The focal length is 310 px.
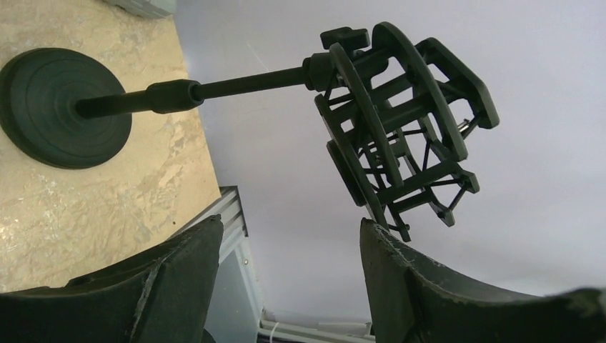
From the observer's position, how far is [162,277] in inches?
3.32

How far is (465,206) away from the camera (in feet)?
1.44

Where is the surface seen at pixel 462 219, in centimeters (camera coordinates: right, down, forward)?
(22.6, 6.7, 44.8)

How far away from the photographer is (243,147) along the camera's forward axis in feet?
1.62

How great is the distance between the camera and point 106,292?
0.203 ft

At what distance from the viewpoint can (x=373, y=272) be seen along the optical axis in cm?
11.6

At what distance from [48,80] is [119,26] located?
11.1 centimetres

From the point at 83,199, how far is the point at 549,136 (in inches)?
20.85

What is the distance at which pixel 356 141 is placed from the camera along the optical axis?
0.14 m

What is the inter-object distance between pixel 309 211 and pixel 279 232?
0.246 feet

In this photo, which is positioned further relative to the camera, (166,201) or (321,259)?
(321,259)

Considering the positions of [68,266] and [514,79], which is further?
[514,79]

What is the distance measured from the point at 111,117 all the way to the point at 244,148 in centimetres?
20.7

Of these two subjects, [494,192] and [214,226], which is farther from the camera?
[494,192]

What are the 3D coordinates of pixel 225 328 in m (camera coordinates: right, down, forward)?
(-0.136, 0.255, 0.504)

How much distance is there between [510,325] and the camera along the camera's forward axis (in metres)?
0.04

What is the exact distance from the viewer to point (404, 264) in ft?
0.29
